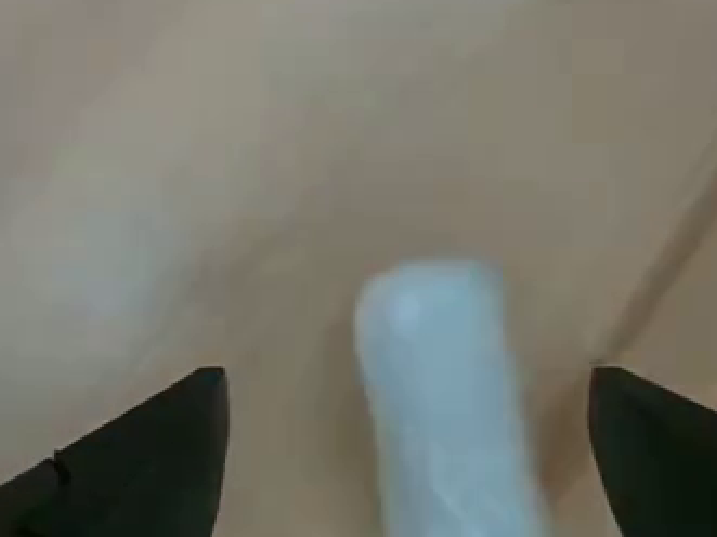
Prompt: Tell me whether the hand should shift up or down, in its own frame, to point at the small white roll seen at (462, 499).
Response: down

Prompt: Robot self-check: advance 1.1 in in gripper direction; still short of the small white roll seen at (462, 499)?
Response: nope

